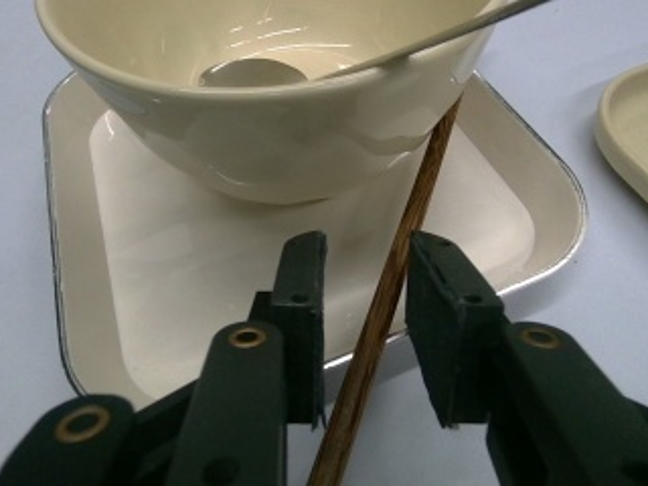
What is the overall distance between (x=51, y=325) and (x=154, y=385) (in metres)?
0.042

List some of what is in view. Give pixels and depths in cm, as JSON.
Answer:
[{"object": "chopstick", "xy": [391, 284], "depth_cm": 9.6}, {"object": "plate", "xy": [82, 244], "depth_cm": 13.7}, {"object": "bowl", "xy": [264, 112], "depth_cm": 8.5}]

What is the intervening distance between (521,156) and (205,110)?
0.107m

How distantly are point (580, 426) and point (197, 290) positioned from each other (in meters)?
0.109

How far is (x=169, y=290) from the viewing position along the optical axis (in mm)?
135

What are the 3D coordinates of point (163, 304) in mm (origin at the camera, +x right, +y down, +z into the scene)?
(-49, 19, 132)

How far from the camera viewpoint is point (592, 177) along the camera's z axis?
15.5 centimetres

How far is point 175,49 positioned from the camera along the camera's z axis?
0.512 ft

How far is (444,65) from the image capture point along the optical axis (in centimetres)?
9.4

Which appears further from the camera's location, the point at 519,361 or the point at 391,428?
the point at 391,428

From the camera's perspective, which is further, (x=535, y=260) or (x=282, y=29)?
(x=282, y=29)

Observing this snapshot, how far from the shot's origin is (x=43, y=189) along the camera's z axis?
0.534ft

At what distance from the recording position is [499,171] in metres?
0.153

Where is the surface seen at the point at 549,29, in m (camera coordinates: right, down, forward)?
(0.104, -0.098, 0.202)

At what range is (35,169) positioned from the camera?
0.168 metres

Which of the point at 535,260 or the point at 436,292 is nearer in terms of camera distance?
the point at 436,292

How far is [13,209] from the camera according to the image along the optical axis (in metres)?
0.158

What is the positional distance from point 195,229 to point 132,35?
65mm
